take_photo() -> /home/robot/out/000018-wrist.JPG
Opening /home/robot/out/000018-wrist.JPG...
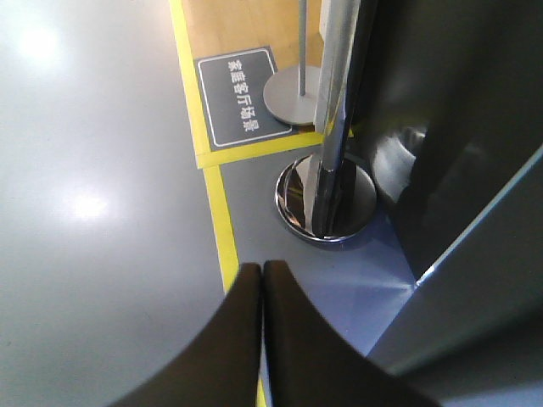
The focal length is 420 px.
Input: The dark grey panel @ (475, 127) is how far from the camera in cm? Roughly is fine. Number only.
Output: 70
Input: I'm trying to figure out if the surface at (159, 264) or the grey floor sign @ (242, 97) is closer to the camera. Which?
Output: surface at (159, 264)
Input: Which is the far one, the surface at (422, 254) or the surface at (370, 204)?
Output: surface at (370, 204)
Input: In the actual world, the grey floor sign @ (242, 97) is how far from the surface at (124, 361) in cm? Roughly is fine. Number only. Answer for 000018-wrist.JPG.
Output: 92
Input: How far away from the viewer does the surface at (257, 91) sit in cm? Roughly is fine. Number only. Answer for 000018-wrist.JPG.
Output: 152
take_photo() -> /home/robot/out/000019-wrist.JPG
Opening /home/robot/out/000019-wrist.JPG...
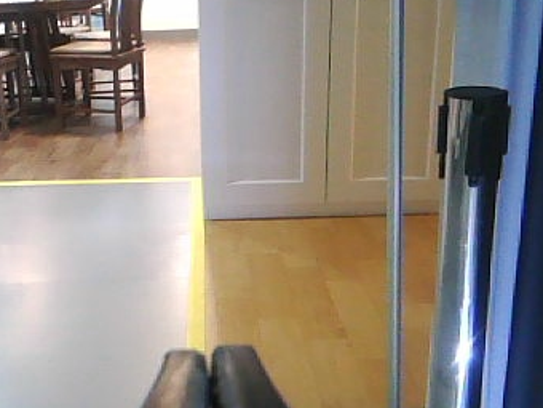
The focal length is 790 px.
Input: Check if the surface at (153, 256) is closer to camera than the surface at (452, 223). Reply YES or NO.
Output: NO
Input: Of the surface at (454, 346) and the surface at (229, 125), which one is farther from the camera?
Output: surface at (229, 125)
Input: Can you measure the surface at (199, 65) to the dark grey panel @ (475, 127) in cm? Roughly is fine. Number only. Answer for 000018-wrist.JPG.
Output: 111
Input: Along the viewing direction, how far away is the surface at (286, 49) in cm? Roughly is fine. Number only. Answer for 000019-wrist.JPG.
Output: 280
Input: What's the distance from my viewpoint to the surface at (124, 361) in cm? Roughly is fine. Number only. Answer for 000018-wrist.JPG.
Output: 99
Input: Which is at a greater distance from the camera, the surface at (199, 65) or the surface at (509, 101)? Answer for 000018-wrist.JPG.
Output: surface at (199, 65)
